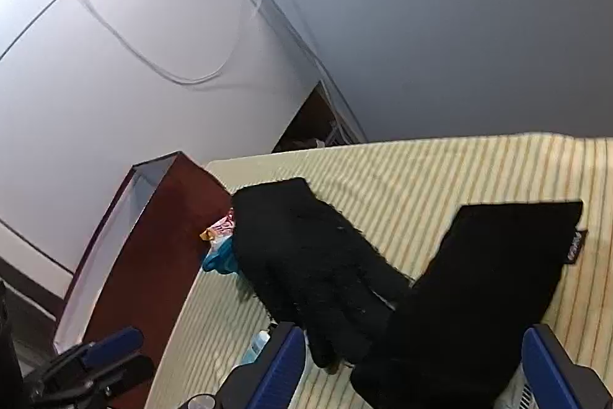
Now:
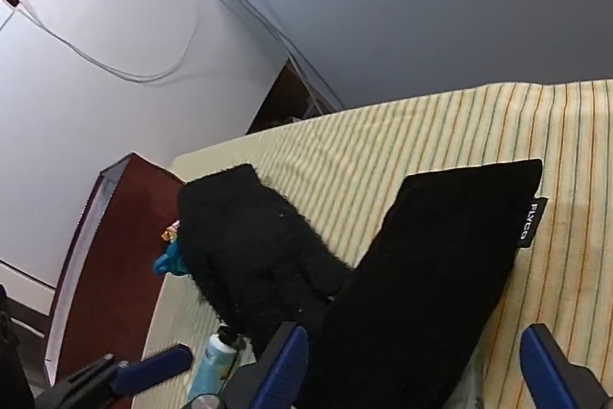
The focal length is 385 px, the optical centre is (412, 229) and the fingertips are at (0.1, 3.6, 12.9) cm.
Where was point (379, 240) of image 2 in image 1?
[437, 257]
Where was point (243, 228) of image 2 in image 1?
[300, 236]
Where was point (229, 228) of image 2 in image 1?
[285, 234]
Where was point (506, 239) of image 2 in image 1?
[551, 262]
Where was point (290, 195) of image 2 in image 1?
[344, 210]
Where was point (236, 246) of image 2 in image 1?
[294, 251]
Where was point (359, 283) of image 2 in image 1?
[419, 293]
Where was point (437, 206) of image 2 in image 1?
[491, 232]
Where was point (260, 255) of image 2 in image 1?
[319, 262]
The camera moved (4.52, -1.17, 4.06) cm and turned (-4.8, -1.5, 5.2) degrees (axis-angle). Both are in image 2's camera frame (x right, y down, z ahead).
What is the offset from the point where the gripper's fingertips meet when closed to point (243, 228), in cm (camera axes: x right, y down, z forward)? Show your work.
Match in image 1: (300, 236)
Lens distortion: too large to triangulate
Depth by eye: about 26.4 cm
Right of the camera: about -12.5 cm
Down from the camera: about -0.1 cm
From the fingertips = (right, down, depth) - fingertips = (-12.5, -0.1, 26.4) - (0.1, 3.6, 12.9) = (-12.6, -3.7, 13.5) cm
Would the fingertips close on that exact spot? no
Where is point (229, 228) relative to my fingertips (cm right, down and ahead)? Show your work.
Match in image 1: (285, 234)
Lens distortion: too large to triangulate
Depth by eye: about 26.4 cm
Right of the camera: about -13.7 cm
Down from the camera: about -0.1 cm
From the fingertips = (right, down, depth) - fingertips = (-13.7, -0.1, 26.4) - (0.1, 3.6, 12.9) = (-13.8, -3.7, 13.5) cm
Would the fingertips close on that exact spot? no
